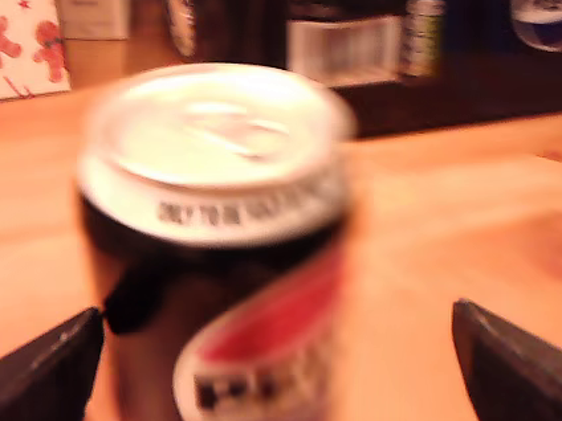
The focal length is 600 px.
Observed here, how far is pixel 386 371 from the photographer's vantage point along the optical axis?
0.218 meters

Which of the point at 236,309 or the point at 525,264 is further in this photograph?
the point at 525,264

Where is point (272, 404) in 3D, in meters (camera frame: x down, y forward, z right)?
(0.043, 0.135, -0.002)

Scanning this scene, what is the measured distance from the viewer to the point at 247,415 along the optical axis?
0.134m

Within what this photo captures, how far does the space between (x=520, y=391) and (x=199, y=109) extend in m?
0.082

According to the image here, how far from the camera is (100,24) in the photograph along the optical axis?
45.9cm

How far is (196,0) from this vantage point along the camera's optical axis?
0.332m

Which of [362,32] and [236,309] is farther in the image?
[362,32]

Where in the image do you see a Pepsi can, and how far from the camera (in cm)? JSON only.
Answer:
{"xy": [214, 278], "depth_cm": 11.1}

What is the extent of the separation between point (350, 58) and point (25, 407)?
261 mm

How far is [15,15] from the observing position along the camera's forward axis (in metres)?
0.351

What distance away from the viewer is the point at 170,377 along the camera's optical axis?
0.128 meters

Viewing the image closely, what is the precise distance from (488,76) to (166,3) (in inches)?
9.46

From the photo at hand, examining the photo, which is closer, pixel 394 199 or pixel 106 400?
pixel 106 400

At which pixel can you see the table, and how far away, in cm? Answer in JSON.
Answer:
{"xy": [512, 211], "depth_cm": 30.1}

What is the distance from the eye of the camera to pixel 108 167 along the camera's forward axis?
0.112 m

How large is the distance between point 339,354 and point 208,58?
18.7 cm

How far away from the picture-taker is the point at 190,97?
0.432ft

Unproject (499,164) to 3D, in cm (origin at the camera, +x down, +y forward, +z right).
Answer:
(-2.5, 33.6, 12.0)
